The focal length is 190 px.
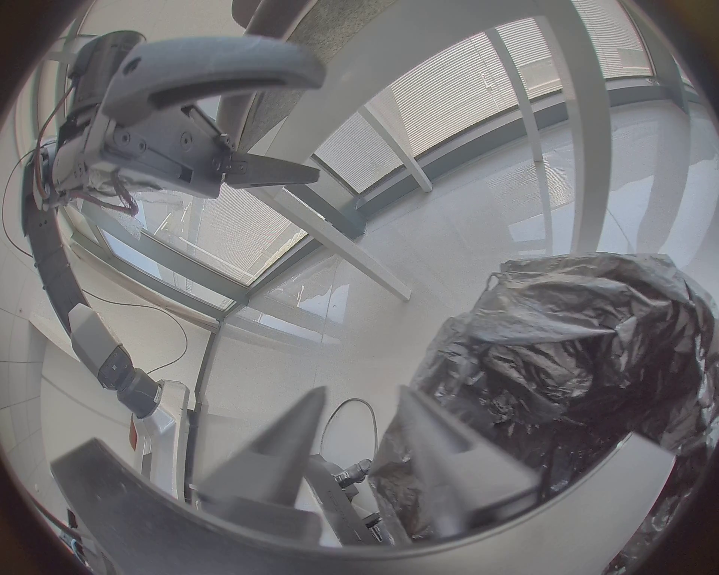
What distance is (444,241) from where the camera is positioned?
17.40 inches

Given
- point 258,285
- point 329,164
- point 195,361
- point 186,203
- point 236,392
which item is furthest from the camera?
point 195,361

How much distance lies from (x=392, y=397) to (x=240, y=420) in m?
1.015

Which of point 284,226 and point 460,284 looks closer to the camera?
point 460,284

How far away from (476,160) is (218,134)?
2.105 feet

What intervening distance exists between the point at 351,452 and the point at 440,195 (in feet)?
2.340

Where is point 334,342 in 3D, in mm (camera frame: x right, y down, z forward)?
(-71, 164, 572)

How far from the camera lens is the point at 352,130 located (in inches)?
20.71

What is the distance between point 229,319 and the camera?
7.058 ft

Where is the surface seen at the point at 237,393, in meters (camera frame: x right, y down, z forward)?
(-0.768, 0.676, 1.024)

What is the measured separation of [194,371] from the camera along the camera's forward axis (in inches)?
85.47

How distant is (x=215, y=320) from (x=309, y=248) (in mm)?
2545

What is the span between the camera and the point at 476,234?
0.384m

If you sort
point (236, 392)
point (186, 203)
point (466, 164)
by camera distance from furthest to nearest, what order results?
point (236, 392), point (186, 203), point (466, 164)

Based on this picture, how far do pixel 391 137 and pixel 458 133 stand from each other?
0.785 feet

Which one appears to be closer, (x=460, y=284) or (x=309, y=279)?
(x=460, y=284)

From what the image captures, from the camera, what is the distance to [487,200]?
0.393m

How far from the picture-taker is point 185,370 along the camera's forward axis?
2.084 m

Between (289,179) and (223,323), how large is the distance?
10.027ft

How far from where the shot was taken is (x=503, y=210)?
35.3 cm

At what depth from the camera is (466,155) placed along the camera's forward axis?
1.520ft

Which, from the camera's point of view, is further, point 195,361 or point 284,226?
point 195,361

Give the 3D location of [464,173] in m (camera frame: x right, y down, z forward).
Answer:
(0.314, -0.337, 0.479)
